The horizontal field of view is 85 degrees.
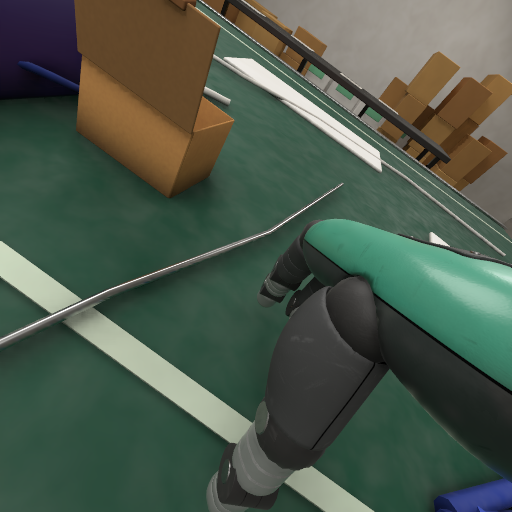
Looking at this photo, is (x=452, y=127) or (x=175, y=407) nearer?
(x=175, y=407)

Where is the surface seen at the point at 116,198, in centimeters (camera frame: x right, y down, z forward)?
(-14.8, -6.1, 29.7)

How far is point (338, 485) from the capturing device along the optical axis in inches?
8.48

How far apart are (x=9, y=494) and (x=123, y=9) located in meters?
0.34

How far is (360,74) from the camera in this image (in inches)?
207.17

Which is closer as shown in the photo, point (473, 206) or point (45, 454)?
point (45, 454)

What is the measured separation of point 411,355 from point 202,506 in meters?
0.17

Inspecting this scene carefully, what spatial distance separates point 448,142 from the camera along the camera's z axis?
437.4 cm

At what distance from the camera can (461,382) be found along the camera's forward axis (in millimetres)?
61

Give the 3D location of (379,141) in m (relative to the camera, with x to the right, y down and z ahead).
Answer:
(0.631, -0.585, 1.428)

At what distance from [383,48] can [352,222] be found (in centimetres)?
645.5

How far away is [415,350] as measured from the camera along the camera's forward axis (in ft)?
0.23

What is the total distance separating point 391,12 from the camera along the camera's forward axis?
15.399ft

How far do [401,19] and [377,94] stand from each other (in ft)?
3.62

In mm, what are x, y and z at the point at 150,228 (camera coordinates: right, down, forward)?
(-110, -29, 293)

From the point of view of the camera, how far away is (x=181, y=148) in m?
0.30

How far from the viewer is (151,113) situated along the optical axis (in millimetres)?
288

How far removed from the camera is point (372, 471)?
0.24 metres

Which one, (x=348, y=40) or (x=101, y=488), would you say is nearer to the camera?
(x=101, y=488)

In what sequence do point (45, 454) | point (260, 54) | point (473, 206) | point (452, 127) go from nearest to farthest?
point (45, 454) < point (260, 54) < point (473, 206) < point (452, 127)

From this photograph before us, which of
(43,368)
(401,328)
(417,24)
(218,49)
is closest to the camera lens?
(401,328)

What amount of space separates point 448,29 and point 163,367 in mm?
6589

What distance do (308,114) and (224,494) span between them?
3.434 ft
